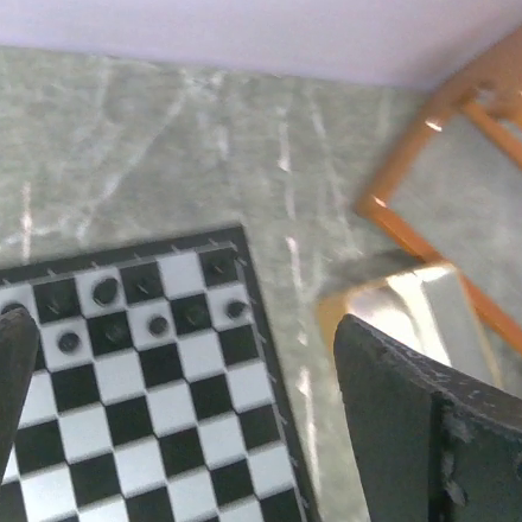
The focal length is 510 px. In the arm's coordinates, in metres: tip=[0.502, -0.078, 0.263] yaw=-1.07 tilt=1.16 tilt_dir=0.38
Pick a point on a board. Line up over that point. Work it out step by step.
Board: pixel (158, 454)
Where the gripper would land: (105, 362)
Gap right in the image ≈ 0.042 m
Gap up in the image ≈ -0.065 m
Image right, in the arm's axes = (cos(yaw), sin(yaw)) = (cos(-1.07), sin(-1.07)) = (0.480, -0.877)
Image up, in the arm's axes = (-sin(yaw), cos(yaw)) = (0.877, 0.480)
Move = gap right × image right + gap up × image up = 0.042 × (0.480, -0.877) + (-0.065) × (0.877, 0.480) = (-0.037, -0.068) m
New position = tip + move = (0.502, -0.078) + (-0.037, -0.068) = (0.465, -0.146) m
Distance to move = √((-0.037)² + (-0.068)²) = 0.077 m
Already lined up (within 0.02 m)? 0.077 ≥ 0.02, so no
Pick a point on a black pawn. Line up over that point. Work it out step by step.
Black pawn: pixel (106, 291)
Where the gripper would land: (105, 362)
Gap right in the image ≈ -0.003 m
Gap up in the image ≈ 0.051 m
Image right, in the arm's axes = (cos(yaw), sin(yaw)) = (cos(-1.07), sin(-1.07)) = (0.480, -0.877)
Image up, in the arm's axes = (-sin(yaw), cos(yaw)) = (0.877, 0.480)
Move = gap right × image right + gap up × image up = -0.003 × (0.480, -0.877) + 0.051 × (0.877, 0.480) = (0.043, 0.027) m
New position = tip + move = (0.502, -0.078) + (0.043, 0.027) = (0.545, -0.051) m
Distance to move = √(0.043² + 0.027²) = 0.051 m
Already lined up (within 0.02 m)? 0.051 ≥ 0.02, so no
